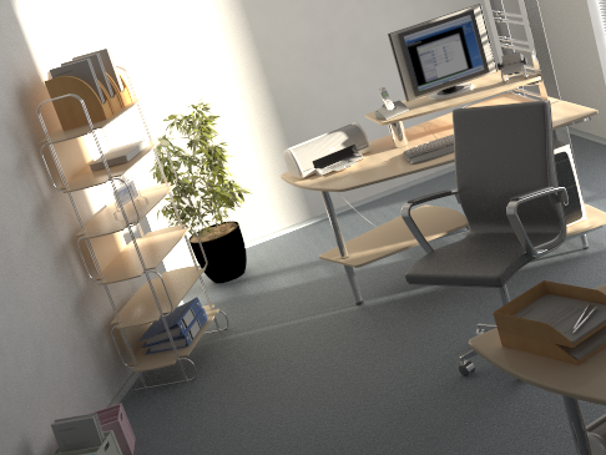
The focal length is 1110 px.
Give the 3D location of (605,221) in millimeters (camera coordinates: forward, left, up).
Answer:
(5626, -1552, 32)

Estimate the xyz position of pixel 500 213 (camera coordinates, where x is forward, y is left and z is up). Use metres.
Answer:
(4.85, -0.87, 0.06)

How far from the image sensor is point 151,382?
19.1 ft

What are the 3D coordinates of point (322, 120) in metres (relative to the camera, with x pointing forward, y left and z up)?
(7.45, -0.13, 0.72)

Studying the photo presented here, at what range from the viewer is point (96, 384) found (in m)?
5.57

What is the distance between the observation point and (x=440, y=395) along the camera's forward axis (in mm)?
4718

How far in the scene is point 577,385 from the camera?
297 cm

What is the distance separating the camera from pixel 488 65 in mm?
5901

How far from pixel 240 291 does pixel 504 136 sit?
8.12 feet

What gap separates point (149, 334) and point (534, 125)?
237 centimetres

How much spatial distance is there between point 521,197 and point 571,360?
1.39 meters

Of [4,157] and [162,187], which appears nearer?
[4,157]

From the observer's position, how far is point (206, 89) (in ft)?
23.7

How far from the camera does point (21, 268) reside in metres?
5.16

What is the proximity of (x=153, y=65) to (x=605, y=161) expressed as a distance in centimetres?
294

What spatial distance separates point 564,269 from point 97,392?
243 cm

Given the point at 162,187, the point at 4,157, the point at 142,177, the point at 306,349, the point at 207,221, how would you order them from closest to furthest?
the point at 4,157 → the point at 306,349 → the point at 162,187 → the point at 207,221 → the point at 142,177

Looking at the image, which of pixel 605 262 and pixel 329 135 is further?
pixel 329 135

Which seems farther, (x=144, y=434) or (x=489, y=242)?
(x=144, y=434)

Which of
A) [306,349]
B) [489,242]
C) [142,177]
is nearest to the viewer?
[489,242]

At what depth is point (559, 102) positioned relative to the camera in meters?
5.73

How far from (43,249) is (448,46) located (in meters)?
2.33

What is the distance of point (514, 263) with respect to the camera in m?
4.42
